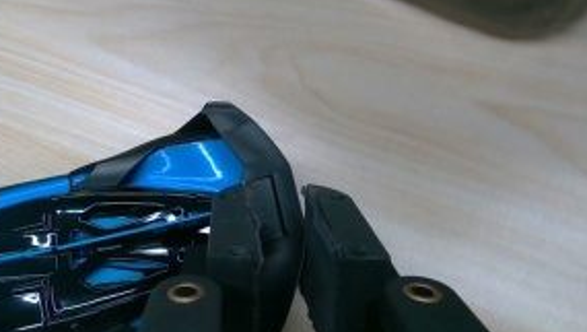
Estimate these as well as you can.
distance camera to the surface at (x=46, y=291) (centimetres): 9
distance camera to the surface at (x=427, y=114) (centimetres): 16
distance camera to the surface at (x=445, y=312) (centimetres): 7
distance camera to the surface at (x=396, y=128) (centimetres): 16
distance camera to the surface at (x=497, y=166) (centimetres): 15
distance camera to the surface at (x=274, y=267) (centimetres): 9
